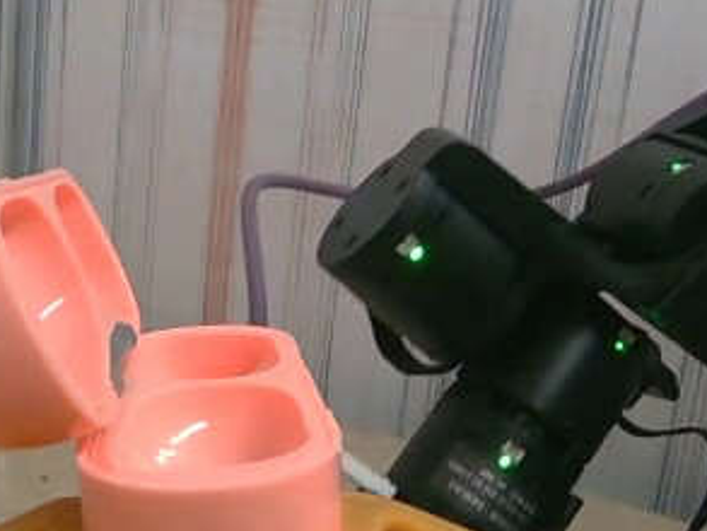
Please tell me whether point (1,269) or point (440,44) is farther from the camera. Answer in a sentence.

Of point (1,269) and point (440,44), the one sitting further away is point (440,44).

Please tell me whether point (353,126) or point (503,356) is farther from the camera. Answer in a sentence.

Of point (353,126) and point (503,356), the one sitting further away is point (353,126).

Please tell me whether point (218,8) or point (442,406) is farther from the camera. Answer in a sentence.

Of point (218,8) and point (442,406), the one sitting further away is point (218,8).

